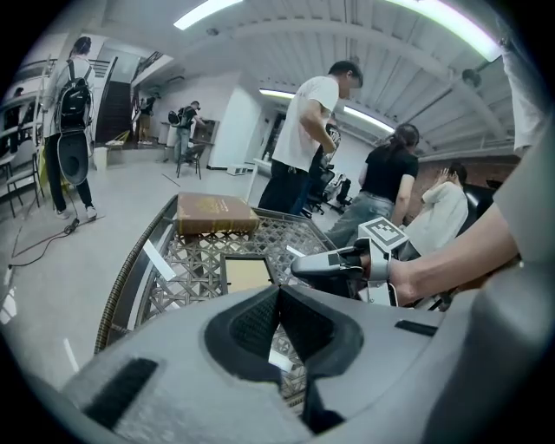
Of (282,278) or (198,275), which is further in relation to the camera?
(282,278)

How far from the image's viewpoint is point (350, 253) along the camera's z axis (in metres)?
0.18

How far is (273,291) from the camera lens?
91 millimetres

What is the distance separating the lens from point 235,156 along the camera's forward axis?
3.85 m

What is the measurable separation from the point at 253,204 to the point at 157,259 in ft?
7.05

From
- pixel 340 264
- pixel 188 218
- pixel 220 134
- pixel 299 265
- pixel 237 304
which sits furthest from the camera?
pixel 220 134

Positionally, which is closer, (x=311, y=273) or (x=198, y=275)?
(x=311, y=273)

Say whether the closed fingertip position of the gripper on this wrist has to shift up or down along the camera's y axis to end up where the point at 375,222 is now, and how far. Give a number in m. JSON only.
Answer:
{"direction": "up", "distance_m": 0.051}

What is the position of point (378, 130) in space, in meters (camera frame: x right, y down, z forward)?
(2.730, -2.450, 2.580)

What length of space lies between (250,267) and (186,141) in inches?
147.88

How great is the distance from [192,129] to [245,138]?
5.458 feet

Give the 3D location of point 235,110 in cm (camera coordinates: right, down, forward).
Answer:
(-117.3, -310.2, 292.7)

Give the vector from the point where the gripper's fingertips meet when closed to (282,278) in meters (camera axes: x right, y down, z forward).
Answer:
(0.004, 0.082, 0.181)

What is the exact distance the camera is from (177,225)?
24.8cm

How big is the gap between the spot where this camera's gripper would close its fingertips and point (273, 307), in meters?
0.03

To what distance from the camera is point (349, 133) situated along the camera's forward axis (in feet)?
11.34

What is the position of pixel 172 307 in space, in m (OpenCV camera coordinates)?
(-0.163, 0.134, 0.148)

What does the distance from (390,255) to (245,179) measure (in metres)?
3.87

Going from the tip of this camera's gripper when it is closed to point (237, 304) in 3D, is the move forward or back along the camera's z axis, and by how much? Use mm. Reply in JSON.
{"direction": "back", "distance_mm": 44}

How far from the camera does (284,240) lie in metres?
0.44

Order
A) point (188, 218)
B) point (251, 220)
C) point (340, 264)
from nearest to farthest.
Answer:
1. point (340, 264)
2. point (188, 218)
3. point (251, 220)

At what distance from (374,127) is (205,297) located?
4508 mm

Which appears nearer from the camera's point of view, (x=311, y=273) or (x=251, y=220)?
(x=311, y=273)

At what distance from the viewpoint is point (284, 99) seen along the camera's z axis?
321.4 cm

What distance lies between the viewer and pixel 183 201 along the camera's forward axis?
0.30 meters

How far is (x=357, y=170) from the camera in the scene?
3739mm

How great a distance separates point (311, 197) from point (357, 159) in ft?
9.39
